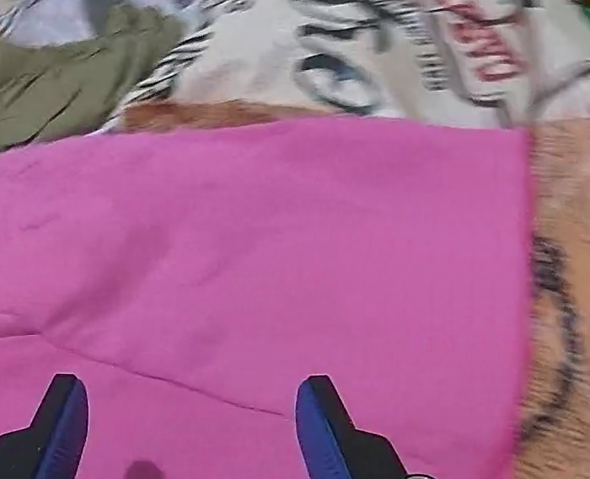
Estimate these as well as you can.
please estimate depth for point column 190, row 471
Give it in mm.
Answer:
150 mm
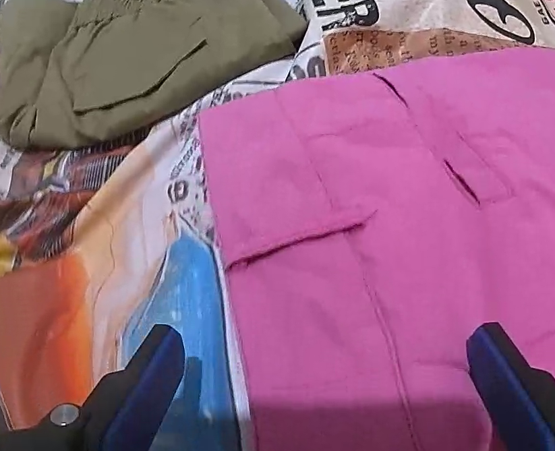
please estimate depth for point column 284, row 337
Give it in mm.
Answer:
119 mm
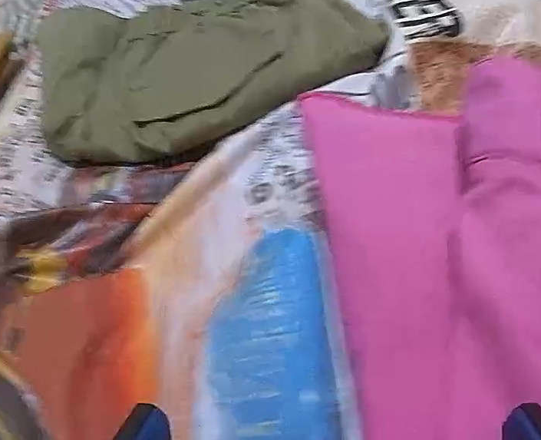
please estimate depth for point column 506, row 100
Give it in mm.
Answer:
139 mm
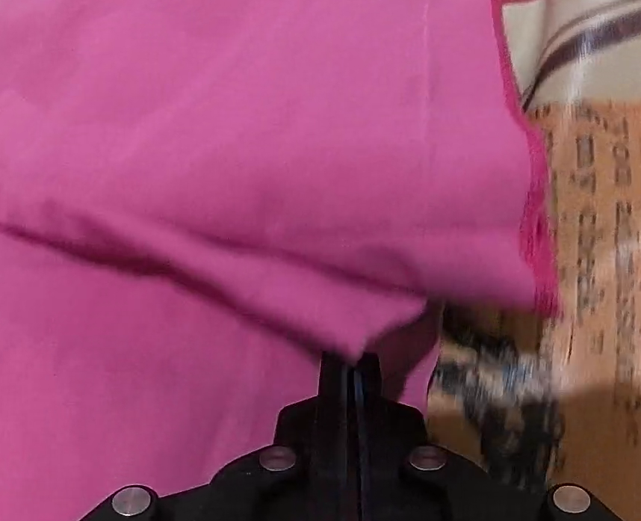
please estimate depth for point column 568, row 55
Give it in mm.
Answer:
111 mm
